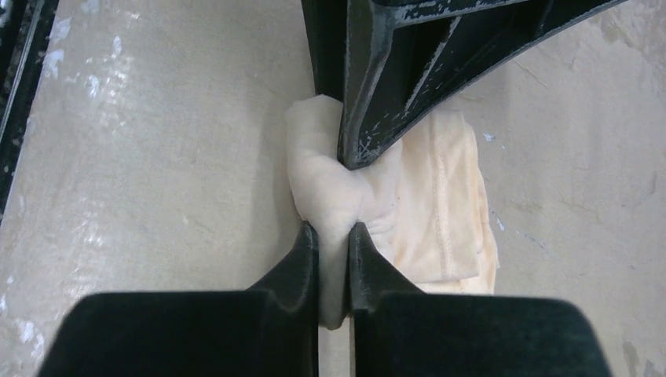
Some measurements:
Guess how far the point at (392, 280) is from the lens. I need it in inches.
3.3 inches
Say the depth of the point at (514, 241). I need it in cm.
21.3 centimetres
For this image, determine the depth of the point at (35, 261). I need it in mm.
134 millimetres
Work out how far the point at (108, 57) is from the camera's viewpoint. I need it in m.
0.146 metres
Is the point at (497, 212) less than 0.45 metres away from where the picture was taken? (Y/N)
Y
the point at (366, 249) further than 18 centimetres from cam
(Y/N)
N
